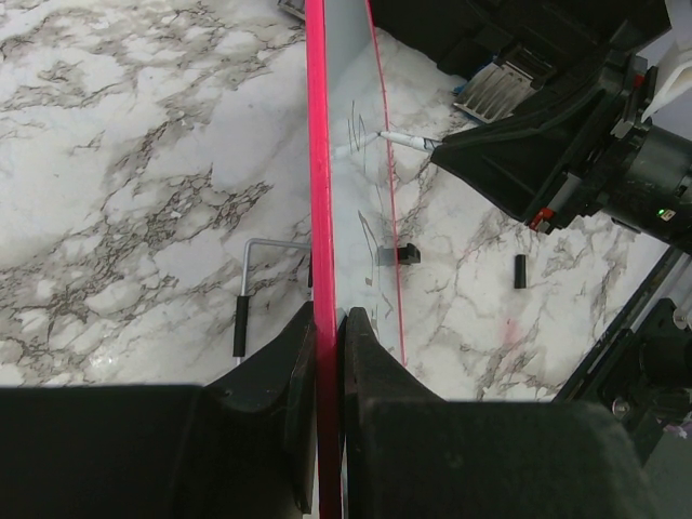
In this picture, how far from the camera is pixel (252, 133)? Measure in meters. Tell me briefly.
Roughly 0.405 metres.
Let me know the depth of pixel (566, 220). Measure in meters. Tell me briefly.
Estimated at 0.266 metres.
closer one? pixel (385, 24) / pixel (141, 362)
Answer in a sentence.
That's pixel (141, 362).
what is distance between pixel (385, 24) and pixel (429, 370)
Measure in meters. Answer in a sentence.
They're about 0.385 metres apart.
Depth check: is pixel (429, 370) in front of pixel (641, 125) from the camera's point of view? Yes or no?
No.
